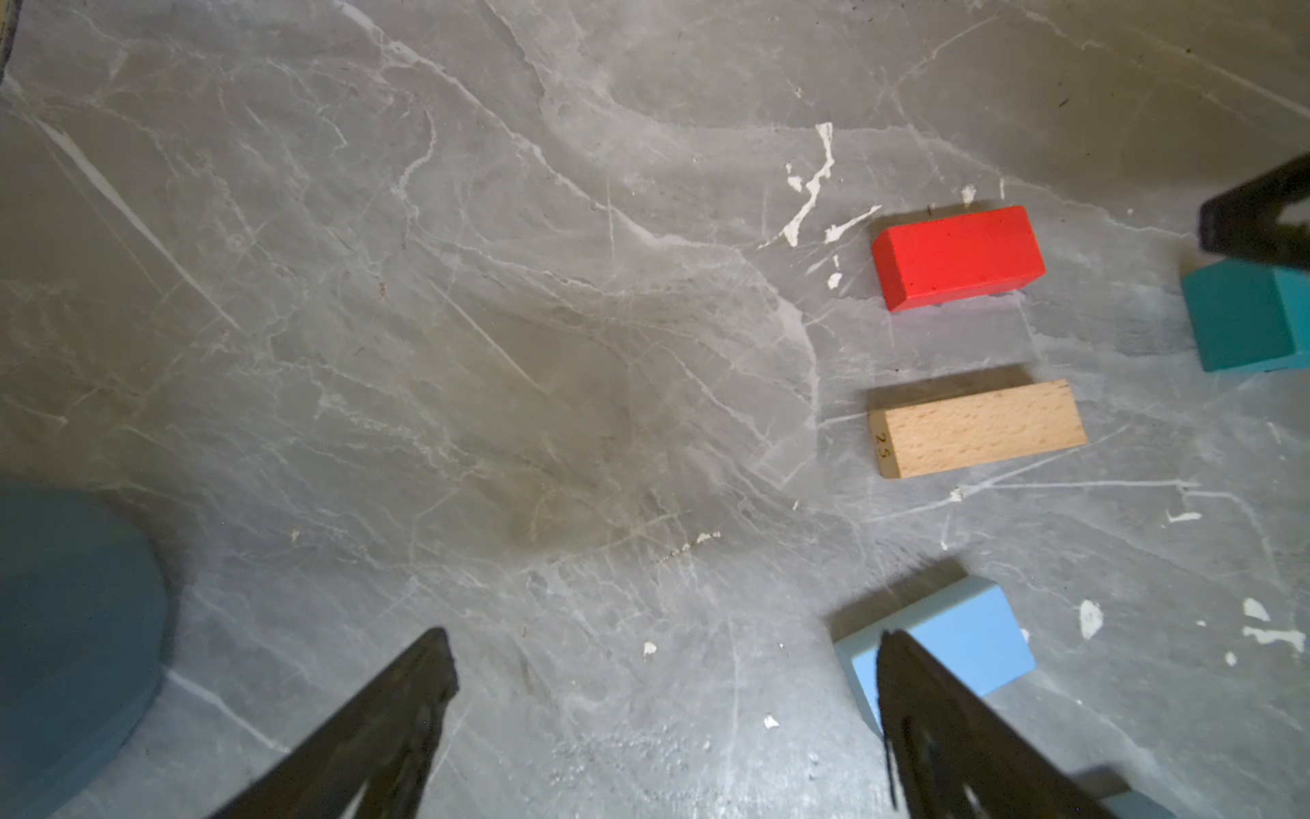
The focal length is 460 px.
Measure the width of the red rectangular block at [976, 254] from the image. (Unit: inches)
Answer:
1.2 inches
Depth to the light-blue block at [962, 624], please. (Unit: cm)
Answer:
15.7 centimeters
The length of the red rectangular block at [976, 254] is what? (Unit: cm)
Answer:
6.2 centimeters
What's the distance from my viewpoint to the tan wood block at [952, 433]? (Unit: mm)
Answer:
170 millimeters
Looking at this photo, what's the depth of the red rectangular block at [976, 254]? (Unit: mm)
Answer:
183 millimeters
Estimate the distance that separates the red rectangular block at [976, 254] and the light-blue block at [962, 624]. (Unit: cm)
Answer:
13.1 centimeters
